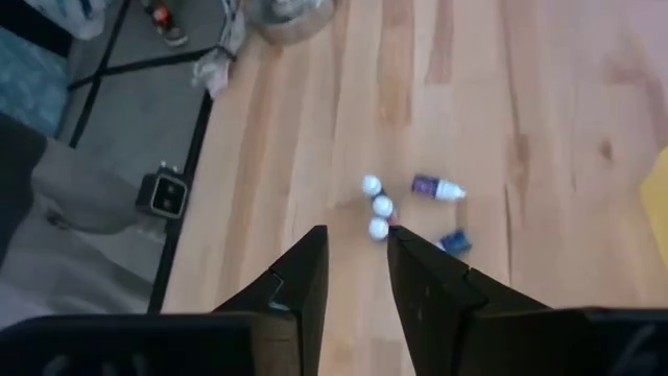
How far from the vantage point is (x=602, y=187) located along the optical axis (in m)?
0.29

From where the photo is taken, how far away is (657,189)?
0.28 metres

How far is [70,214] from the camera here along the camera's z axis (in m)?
0.69

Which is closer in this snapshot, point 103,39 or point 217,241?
point 217,241

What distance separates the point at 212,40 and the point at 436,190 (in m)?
1.86

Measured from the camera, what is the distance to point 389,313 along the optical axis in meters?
0.31

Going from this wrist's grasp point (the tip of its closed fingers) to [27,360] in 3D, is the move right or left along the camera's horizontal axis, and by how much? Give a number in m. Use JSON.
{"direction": "left", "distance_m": 0.043}

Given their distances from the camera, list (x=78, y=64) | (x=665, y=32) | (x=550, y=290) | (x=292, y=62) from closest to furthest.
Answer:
(x=550, y=290) < (x=665, y=32) < (x=292, y=62) < (x=78, y=64)

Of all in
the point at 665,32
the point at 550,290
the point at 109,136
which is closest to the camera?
the point at 550,290

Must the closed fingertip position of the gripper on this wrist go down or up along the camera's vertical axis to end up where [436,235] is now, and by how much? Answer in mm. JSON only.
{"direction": "down", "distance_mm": 29}

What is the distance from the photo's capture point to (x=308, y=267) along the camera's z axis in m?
0.07

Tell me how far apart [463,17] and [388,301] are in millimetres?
330

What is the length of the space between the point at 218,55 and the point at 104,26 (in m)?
2.41

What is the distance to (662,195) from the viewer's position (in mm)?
272

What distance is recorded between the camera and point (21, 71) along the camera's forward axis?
1.81m

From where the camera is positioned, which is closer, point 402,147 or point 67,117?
point 402,147

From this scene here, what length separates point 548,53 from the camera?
0.35m

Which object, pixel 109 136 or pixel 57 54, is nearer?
pixel 109 136

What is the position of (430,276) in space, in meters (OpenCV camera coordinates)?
(0.022, 0.020, 0.076)

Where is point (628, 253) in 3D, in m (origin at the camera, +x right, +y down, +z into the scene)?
(0.238, 0.054, 0.268)

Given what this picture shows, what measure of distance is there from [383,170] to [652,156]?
231 mm

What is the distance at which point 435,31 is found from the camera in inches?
15.70

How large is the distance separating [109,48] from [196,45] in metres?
0.73

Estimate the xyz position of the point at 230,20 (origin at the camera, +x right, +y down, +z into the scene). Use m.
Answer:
(-0.143, -0.233, 0.477)

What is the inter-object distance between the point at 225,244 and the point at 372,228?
0.599ft

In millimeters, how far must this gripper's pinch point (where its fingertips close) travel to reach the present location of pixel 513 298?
51

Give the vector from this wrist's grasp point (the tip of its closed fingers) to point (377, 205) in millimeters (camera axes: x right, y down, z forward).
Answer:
(31, -1, 199)
